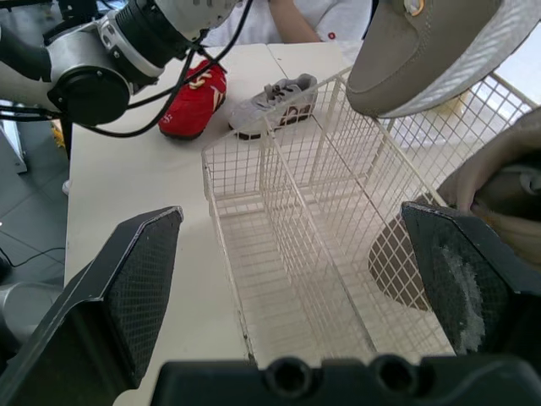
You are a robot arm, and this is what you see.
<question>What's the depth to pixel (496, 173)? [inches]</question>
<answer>7.0 in</answer>
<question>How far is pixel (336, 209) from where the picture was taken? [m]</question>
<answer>0.439 m</answer>
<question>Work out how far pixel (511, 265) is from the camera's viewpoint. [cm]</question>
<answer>6.1 cm</answer>
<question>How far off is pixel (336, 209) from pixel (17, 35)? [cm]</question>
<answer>36.7 cm</answer>
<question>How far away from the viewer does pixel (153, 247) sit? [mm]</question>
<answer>78 mm</answer>
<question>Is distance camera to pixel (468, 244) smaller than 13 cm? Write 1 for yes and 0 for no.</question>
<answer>1</answer>
